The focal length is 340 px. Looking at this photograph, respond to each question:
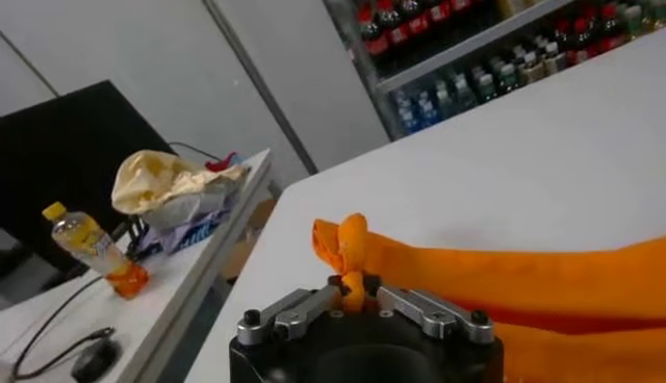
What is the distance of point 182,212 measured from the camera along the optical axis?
2.529 ft

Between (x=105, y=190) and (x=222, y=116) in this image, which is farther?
(x=222, y=116)

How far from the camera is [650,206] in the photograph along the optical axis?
281 mm

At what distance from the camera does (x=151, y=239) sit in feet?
2.73

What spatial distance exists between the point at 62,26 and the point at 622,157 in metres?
2.53

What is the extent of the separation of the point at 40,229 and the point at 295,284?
26.96 inches

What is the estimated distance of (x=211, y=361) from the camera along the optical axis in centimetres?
41.1

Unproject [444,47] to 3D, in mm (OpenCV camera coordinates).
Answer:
(374, -501, 1146)

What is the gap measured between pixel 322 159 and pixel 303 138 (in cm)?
17.6

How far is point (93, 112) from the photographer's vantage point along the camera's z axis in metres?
0.96

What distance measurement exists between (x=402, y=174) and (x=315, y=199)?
16.6 centimetres

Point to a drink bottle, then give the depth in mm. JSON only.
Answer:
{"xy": [95, 250], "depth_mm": 655}

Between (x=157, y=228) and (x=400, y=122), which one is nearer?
(x=157, y=228)

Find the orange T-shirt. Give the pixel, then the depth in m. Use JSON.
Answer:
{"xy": [500, 286], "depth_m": 0.262}

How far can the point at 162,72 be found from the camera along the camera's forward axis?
1.96 metres

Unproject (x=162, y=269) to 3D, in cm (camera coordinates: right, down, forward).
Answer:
(-36.5, 15.4, 73.1)

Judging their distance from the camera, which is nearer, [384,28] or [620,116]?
[620,116]

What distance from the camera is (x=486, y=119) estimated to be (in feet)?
1.72

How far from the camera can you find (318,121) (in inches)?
78.86
